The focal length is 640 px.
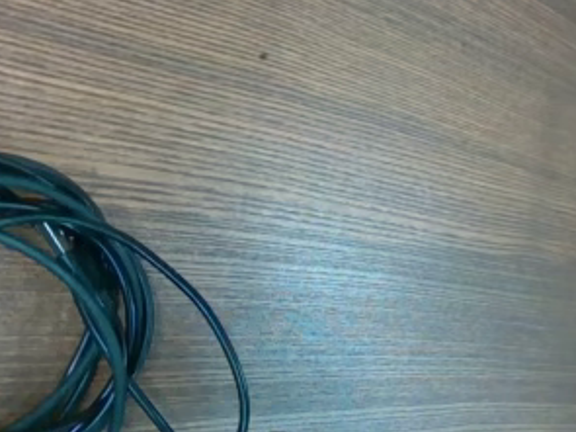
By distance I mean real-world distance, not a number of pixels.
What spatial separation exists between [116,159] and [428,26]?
17.5 cm

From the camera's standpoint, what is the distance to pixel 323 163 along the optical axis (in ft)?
0.915

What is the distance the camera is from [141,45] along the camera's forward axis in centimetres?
23.0

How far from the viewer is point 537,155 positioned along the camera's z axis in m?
0.373

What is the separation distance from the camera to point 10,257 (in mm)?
205

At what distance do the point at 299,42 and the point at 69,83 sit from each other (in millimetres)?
100

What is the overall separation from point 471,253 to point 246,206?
14.4cm

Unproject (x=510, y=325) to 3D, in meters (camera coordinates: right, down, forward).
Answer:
(0.129, 0.063, 0.361)

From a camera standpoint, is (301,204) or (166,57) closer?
(166,57)

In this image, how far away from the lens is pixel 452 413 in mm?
332

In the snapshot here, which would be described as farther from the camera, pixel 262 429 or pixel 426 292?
pixel 426 292

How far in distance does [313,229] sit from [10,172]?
0.414 ft

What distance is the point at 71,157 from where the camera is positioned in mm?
216

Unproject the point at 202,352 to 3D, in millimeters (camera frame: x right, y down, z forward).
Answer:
(-33, 53, 246)

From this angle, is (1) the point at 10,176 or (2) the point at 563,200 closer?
(1) the point at 10,176

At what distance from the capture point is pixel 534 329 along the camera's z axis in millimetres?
375

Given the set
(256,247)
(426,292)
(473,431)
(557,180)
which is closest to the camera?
(256,247)

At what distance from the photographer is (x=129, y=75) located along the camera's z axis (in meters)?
0.228

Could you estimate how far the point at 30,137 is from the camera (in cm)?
20.8

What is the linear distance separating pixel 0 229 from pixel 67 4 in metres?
0.079

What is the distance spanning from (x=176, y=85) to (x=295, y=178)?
64 millimetres

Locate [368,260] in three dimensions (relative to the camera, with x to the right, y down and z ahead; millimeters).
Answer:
(38, 21, 295)

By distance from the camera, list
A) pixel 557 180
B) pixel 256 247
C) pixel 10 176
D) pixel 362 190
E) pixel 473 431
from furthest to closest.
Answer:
pixel 557 180
pixel 473 431
pixel 362 190
pixel 256 247
pixel 10 176
